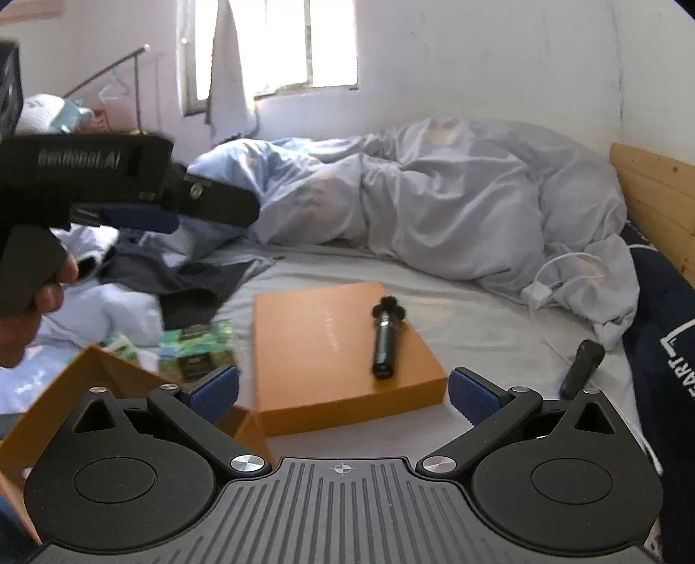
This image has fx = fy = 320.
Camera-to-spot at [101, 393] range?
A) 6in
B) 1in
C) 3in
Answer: C
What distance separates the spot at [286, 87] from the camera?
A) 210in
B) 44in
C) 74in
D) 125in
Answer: B
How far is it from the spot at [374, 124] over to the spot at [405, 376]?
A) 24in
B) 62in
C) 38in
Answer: C
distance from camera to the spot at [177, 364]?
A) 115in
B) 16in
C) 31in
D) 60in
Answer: B
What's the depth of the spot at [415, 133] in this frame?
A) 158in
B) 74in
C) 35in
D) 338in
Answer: C
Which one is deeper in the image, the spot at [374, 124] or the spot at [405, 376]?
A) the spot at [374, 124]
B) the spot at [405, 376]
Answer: A
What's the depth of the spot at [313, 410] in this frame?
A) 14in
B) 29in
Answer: A
